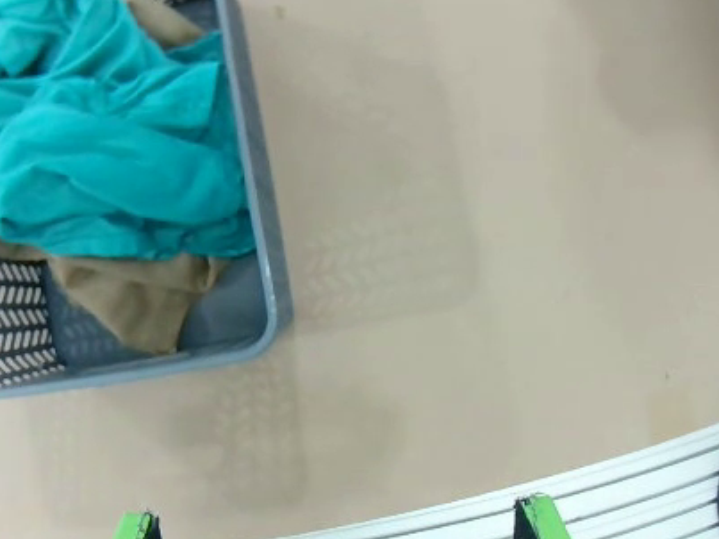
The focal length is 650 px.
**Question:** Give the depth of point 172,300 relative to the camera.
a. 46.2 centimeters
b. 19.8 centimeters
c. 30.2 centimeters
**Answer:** a.

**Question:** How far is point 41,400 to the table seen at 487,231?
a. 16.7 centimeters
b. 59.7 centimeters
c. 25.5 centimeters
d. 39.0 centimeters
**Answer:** d.

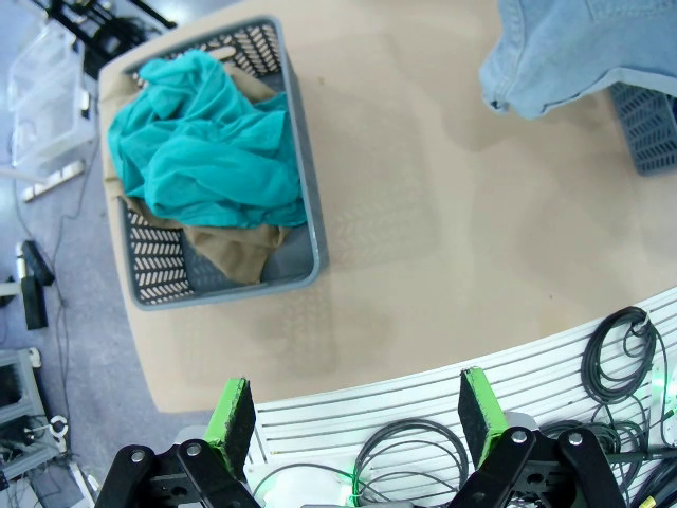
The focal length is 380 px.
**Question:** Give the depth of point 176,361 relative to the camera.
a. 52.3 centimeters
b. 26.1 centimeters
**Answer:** a.

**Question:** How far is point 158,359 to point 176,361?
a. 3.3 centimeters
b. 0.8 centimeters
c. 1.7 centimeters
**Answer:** a.

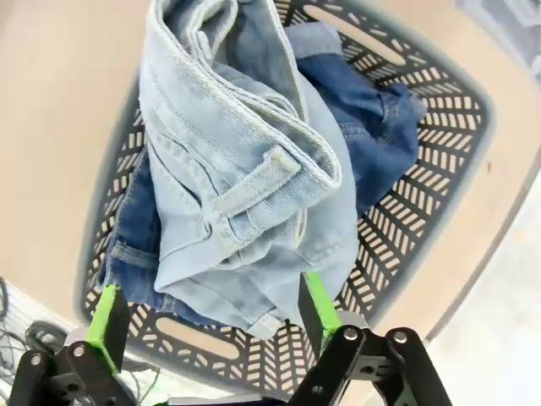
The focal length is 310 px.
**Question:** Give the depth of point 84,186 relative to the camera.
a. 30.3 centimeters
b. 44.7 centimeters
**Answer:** a.

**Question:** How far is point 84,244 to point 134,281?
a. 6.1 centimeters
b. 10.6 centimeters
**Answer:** a.

